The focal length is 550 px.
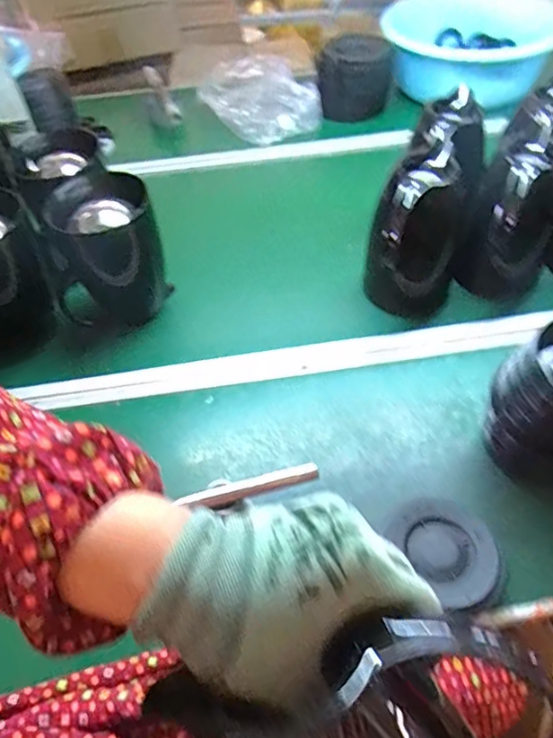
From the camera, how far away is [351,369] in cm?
73.8

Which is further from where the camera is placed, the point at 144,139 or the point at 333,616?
the point at 144,139

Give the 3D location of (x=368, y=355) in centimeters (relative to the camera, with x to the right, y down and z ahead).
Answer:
(12.4, -1.8, 74.6)

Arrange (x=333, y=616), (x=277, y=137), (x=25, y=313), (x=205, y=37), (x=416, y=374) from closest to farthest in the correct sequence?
(x=333, y=616), (x=416, y=374), (x=25, y=313), (x=277, y=137), (x=205, y=37)

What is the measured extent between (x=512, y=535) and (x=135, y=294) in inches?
23.23

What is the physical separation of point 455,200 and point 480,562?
0.460 m

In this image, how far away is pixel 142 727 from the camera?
39.1 centimetres

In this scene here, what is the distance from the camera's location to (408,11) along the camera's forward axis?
122.2cm

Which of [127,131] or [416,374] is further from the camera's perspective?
[127,131]

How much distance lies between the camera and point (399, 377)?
0.717 meters

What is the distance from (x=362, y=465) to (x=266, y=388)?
162mm

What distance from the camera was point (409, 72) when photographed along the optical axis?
3.805 ft

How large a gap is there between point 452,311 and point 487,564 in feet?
1.327

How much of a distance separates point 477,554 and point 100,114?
1.106m

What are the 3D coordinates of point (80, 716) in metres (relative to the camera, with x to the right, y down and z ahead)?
(-0.139, 0.246, 0.392)

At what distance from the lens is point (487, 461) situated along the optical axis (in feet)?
2.111

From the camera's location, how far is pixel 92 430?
274 millimetres

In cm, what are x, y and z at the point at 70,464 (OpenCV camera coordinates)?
(-9.7, 4.5, 25.9)

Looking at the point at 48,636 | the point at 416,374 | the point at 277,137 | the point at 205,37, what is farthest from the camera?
the point at 205,37

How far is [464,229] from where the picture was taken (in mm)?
769

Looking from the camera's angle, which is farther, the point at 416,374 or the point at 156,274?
the point at 156,274

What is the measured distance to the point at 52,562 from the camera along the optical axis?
0.770 ft

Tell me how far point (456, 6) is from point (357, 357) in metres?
1.036
